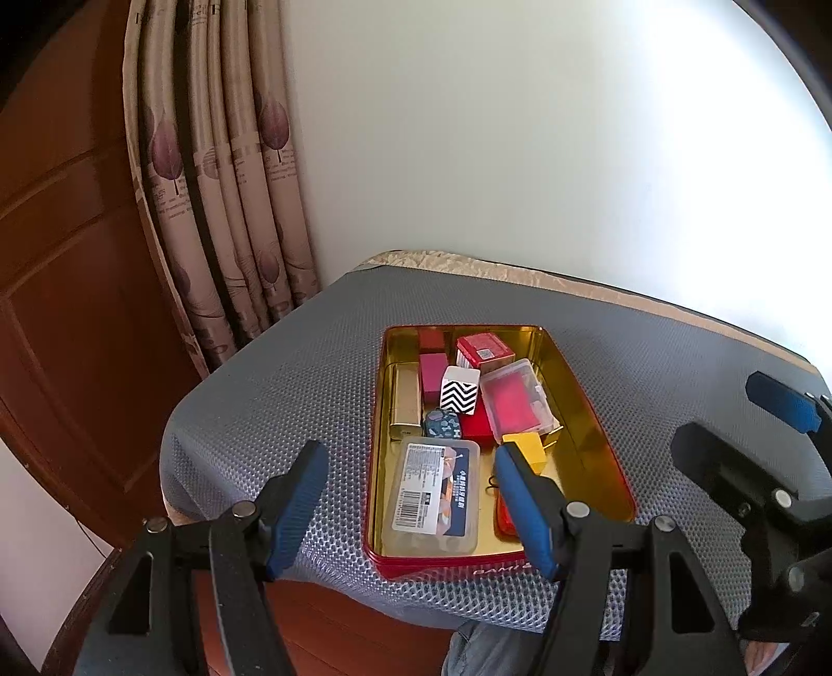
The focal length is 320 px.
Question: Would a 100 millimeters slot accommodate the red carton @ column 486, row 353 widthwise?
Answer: yes

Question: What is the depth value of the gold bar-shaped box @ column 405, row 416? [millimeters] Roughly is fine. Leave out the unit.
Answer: 277

